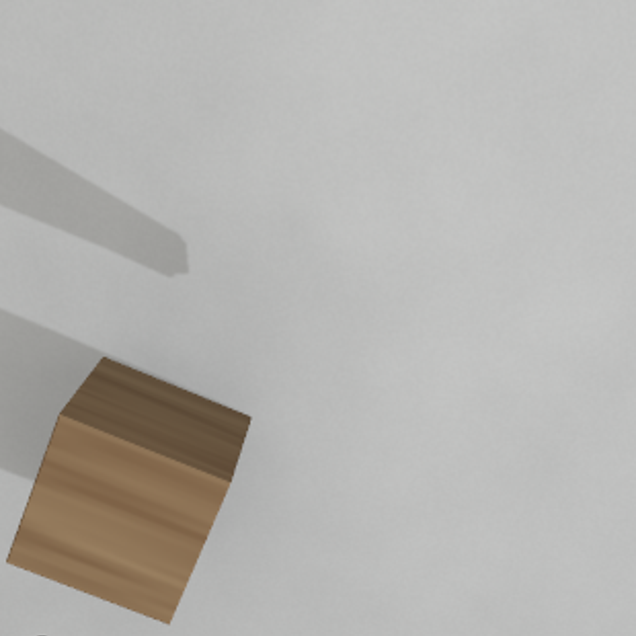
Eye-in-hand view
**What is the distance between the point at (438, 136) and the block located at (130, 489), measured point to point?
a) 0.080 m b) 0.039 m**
a

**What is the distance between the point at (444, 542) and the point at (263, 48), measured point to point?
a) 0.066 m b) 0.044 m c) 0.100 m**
c

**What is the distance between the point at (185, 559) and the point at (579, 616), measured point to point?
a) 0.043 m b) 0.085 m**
b

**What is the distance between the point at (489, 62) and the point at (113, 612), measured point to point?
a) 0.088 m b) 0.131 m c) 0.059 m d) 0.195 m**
b

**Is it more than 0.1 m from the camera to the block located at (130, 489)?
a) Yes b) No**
a

